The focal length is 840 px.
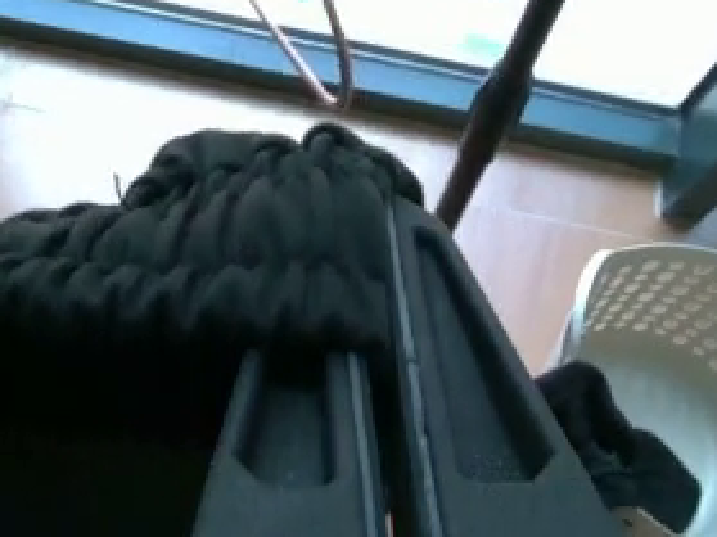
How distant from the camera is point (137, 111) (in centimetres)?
141.9

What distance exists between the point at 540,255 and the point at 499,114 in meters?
0.922

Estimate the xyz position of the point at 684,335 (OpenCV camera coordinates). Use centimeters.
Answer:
(48.4, 10.0, 127.5)

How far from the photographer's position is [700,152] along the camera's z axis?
54.20 inches

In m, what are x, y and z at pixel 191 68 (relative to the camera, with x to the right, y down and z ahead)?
(-0.297, -0.353, 1.447)

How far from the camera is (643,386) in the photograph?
133.1 centimetres

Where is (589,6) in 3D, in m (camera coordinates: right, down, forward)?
(0.363, -0.414, 1.335)

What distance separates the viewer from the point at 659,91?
1493mm

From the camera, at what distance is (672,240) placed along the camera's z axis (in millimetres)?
1471

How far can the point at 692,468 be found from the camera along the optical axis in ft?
4.284

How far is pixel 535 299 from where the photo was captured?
1.386 meters

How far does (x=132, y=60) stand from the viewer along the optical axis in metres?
1.451

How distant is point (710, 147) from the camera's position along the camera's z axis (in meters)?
1.347
